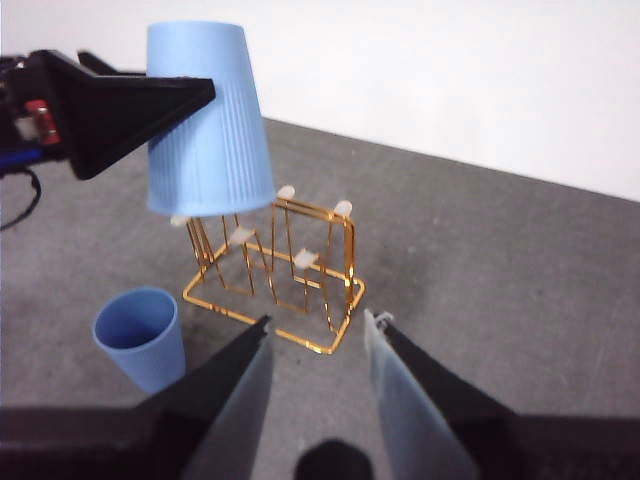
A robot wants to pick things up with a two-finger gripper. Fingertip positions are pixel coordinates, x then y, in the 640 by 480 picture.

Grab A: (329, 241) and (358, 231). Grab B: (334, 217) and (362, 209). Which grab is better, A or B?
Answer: A

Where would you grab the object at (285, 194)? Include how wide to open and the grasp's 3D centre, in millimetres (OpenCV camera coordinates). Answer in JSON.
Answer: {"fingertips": [[307, 242], [358, 222]], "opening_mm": 68, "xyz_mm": [7, -7, 516]}

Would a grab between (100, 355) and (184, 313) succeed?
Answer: Yes

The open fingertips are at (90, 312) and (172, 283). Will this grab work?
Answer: No

